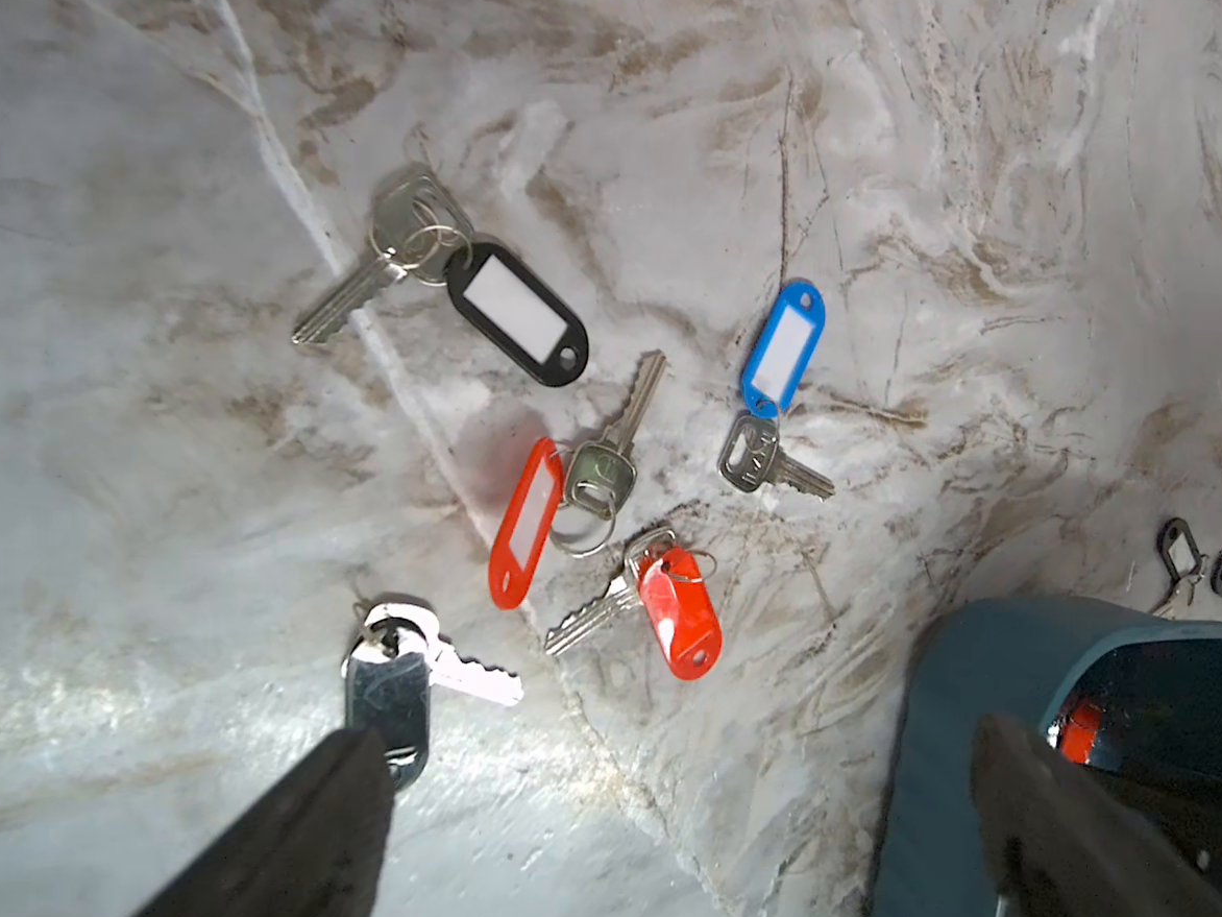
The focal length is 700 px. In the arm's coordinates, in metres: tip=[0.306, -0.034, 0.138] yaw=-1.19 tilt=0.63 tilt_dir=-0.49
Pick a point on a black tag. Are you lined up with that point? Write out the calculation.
Black tag: at (502, 295)
Where the gripper would land if it went straight down: (497, 545)
Offset right in the picture ≈ 0.008 m
Offset up in the picture ≈ 0.060 m
Picture right, in the arm's axes = (cos(yaw), sin(yaw)) = (cos(-1.19), sin(-1.19)) = (0.372, -0.928)
Picture up, in the arm's axes = (-sin(yaw), cos(yaw)) = (0.928, 0.372)
Move = offset right * picture right + offset up * picture up = 0.008 * (0.372, -0.928) + 0.060 * (0.928, 0.372) = (0.059, 0.015) m
Goal = tip + move = (0.306, -0.034) + (0.059, 0.015) = (0.365, -0.019) m
Length of the move = sqrt(0.059^2 + 0.015^2) = 0.061 m
Lined up (within 0.02 m)? 0.061 >= 0.02, so no
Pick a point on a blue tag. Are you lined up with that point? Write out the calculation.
Blue tag: at (793, 326)
Where the gripper would land if it went straight down: (497, 545)
Offset right in the picture ≈ 0.112 m
Offset up in the picture ≈ 0.050 m
Picture right, in the arm's axes = (cos(yaw), sin(yaw)) = (cos(-1.19), sin(-1.19)) = (0.372, -0.928)
Picture up, in the arm's axes = (-sin(yaw), cos(yaw)) = (0.928, 0.372)
Move = offset right * picture right + offset up * picture up = 0.112 * (0.372, -0.928) + 0.050 * (0.928, 0.372) = (0.088, -0.085) m
Goal = tip + move = (0.306, -0.034) + (0.088, -0.085) = (0.394, -0.119) m
Length of the move = sqrt(0.088^2 + (-0.085)^2) = 0.122 m
Lined up (within 0.02 m)? 0.122 >= 0.02, so no
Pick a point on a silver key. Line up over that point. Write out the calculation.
Silver key: at (752, 456)
Where the gripper would land if it went straight down: (497, 545)
Offset right in the picture ≈ 0.096 m
Offset up in the picture ≈ 0.007 m
Picture right, in the arm's axes = (cos(yaw), sin(yaw)) = (cos(-1.19), sin(-1.19)) = (0.372, -0.928)
Picture up, in the arm's axes = (-sin(yaw), cos(yaw)) = (0.928, 0.372)
Move = offset right * picture right + offset up * picture up = 0.096 * (0.372, -0.928) + 0.007 * (0.928, 0.372) = (0.042, -0.086) m
Goal = tip + move = (0.306, -0.034) + (0.042, -0.086) = (0.348, -0.120) m
Length of the move = sqrt(0.042^2 + (-0.086)^2) = 0.096 m
Lined up already (within 0.02 m)? 0.096 >= 0.02, so no
